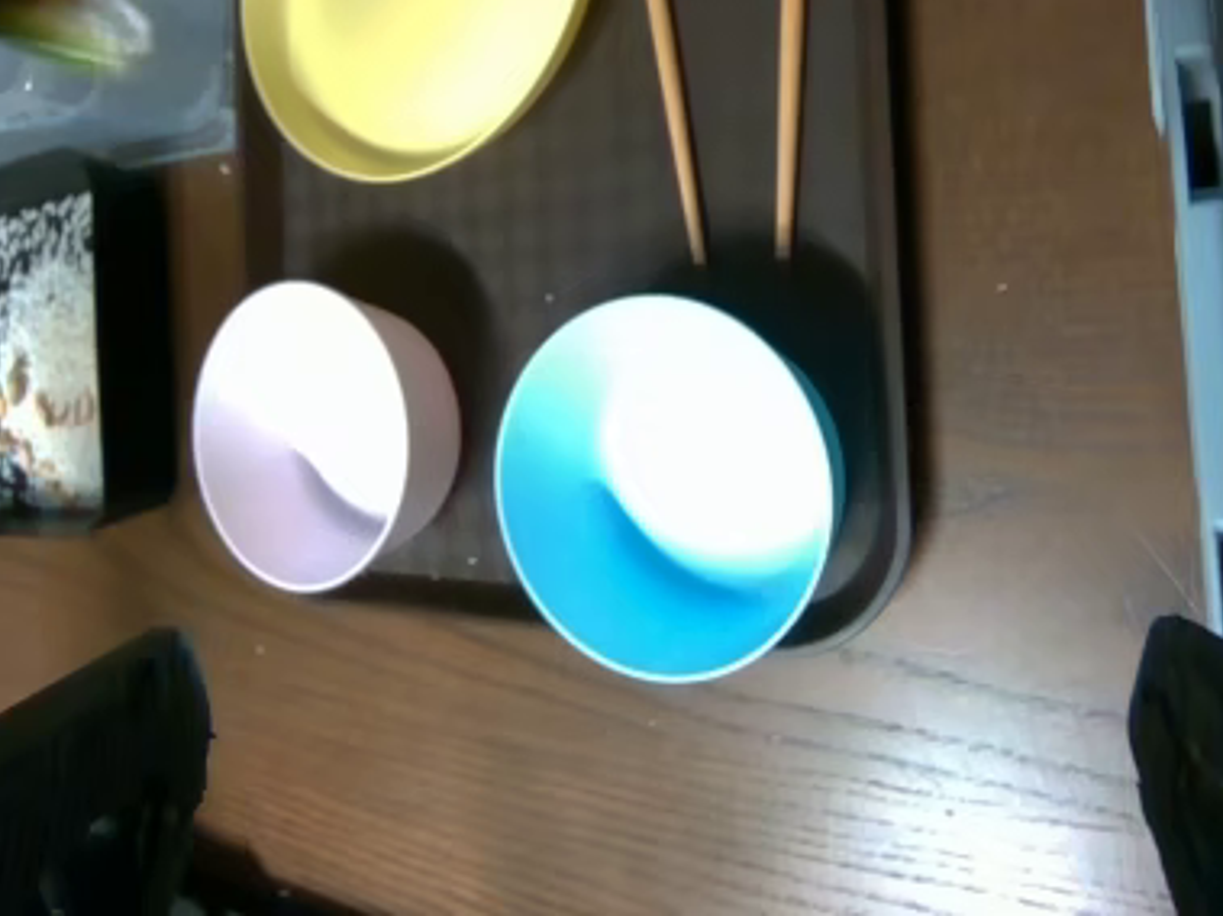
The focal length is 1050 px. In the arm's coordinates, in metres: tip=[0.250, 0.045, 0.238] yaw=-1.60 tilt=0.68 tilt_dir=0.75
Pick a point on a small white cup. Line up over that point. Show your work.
Small white cup: pixel (324, 404)
Going straight down, the gripper lands at: (1064, 477)
Error right in the picture ≈ -0.297 m
Error up in the picture ≈ 0.014 m
Picture right, in the arm's axes = (cos(yaw), sin(yaw)) = (cos(-1.60), sin(-1.60)) = (-0.029, -1.000)
Picture up, in the arm's axes = (-sin(yaw), cos(yaw)) = (1.000, -0.029)
Move = error right × picture right + error up × picture up = -0.297 × (-0.029, -1.000) + 0.014 × (1.000, -0.029) = (0.023, 0.297) m
Goal = tip + move = (0.250, 0.045) + (0.023, 0.297) = (0.273, 0.342) m
Distance to move = √(0.023² + 0.297²) = 0.298 m
Lined up before the move (within 0.02 m)? 0.298 ≥ 0.02, so no
